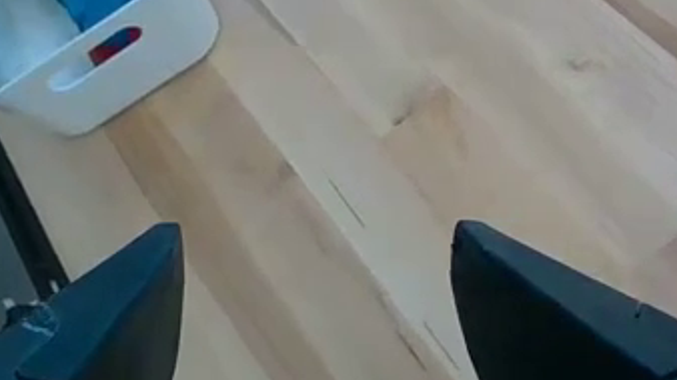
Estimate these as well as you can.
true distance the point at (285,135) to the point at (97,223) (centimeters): 12.3
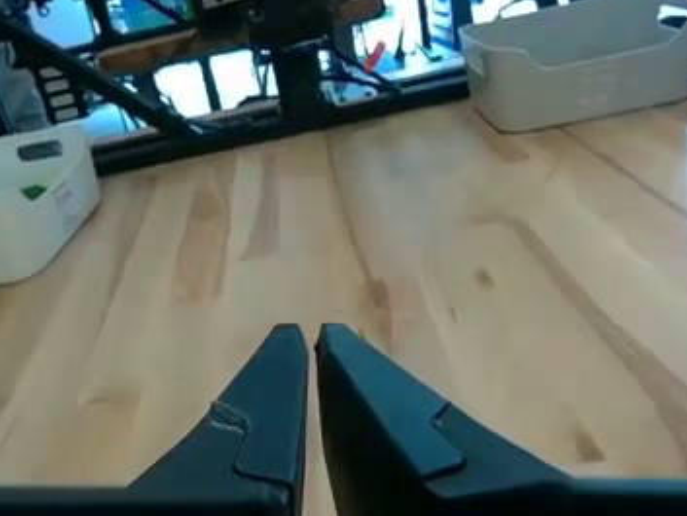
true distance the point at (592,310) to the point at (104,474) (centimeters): 27.6
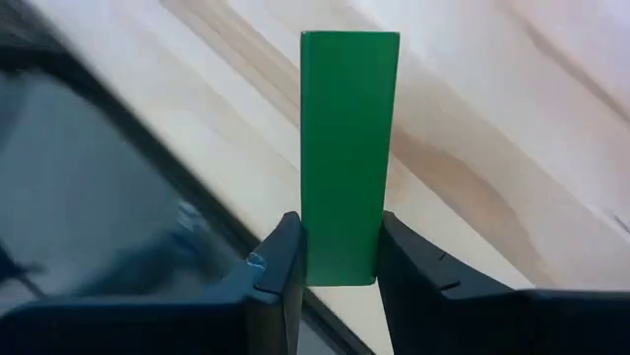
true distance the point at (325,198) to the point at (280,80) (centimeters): 9.7
